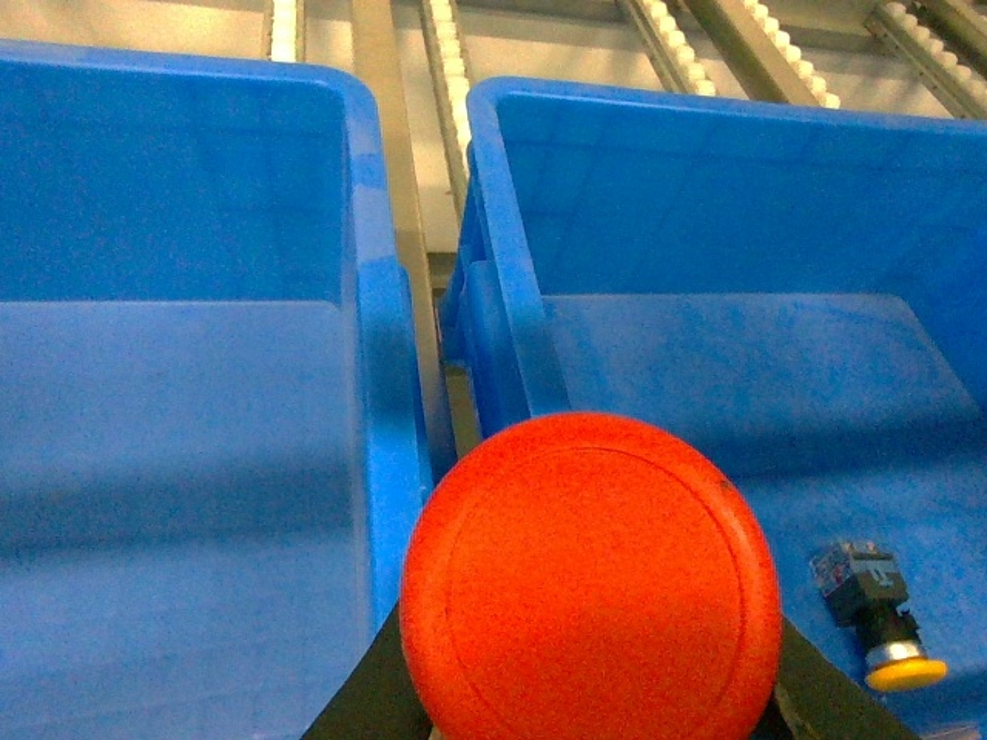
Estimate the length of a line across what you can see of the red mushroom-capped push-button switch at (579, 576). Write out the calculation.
Real size ≈ 3.7 cm
Edge pixels: (403, 576), (776, 576)
Size in the image = 776 - 403 = 373 px
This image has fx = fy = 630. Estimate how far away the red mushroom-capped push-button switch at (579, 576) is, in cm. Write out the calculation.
Distance from the camera = focal length · real size / size in the image = 630 · 3.7 / 373 = 6.2 cm
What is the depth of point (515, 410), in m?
0.220
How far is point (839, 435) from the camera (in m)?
0.447
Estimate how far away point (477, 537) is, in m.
0.063
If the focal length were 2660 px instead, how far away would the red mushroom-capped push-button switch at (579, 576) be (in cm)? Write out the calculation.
Distance from the camera = focal length · real size / size in the image = 2660 · 3.7 / 373 = 26.4 cm
